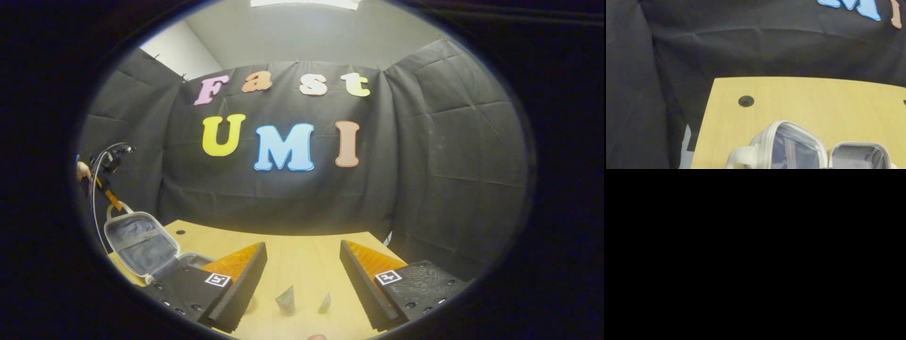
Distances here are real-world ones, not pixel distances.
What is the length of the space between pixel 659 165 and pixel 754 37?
1106 mm

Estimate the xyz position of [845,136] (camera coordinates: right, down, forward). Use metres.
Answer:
(0.351, 0.195, 0.472)

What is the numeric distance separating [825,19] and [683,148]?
1538mm

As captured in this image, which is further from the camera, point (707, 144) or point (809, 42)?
point (809, 42)

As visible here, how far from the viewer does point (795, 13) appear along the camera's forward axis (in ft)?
2.345

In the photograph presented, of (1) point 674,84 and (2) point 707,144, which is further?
(1) point 674,84

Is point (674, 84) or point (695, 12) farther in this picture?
point (674, 84)

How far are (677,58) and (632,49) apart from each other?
0.325 meters

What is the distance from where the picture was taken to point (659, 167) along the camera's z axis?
705mm

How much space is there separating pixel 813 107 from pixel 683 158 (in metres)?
1.166

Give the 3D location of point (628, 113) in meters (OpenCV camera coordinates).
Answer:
(-0.651, 0.135, 0.560)

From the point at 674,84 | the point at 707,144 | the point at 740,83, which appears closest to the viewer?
the point at 707,144

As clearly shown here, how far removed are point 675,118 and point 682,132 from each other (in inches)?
7.25

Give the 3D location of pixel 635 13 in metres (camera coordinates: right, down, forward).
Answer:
(-0.661, -0.550, 0.595)

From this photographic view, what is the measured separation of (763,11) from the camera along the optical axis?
71.9 cm

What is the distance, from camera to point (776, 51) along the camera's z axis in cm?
85.8

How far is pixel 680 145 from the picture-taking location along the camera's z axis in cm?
107.0

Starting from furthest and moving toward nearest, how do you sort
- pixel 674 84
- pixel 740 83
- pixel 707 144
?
pixel 674 84, pixel 740 83, pixel 707 144

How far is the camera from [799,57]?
0.872 m

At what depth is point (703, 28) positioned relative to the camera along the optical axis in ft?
2.552

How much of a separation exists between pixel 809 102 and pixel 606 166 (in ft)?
3.159

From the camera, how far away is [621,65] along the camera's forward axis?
1.751ft

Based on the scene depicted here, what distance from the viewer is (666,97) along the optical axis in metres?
0.971
